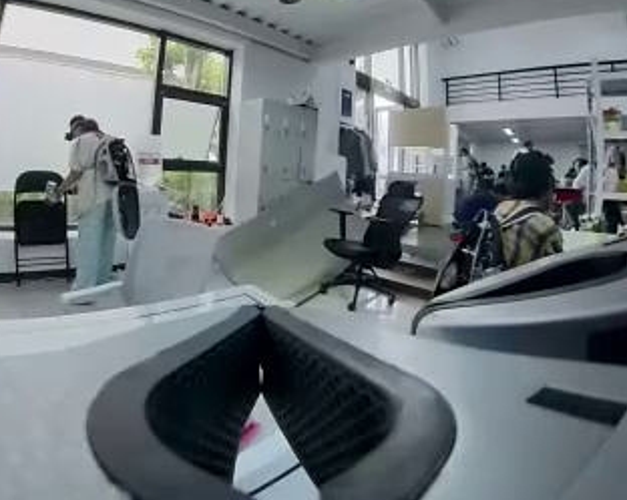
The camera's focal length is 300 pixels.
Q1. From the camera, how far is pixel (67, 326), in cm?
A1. roughly 47.6 cm

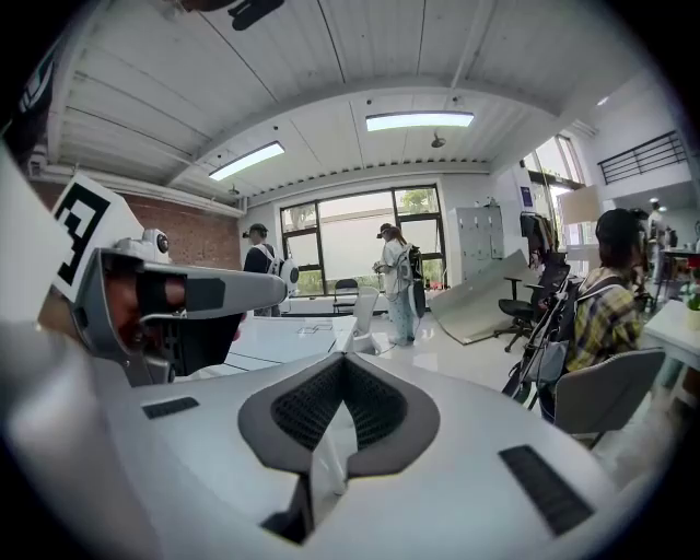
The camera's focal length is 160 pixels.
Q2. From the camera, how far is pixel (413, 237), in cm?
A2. roughly 325.3 cm

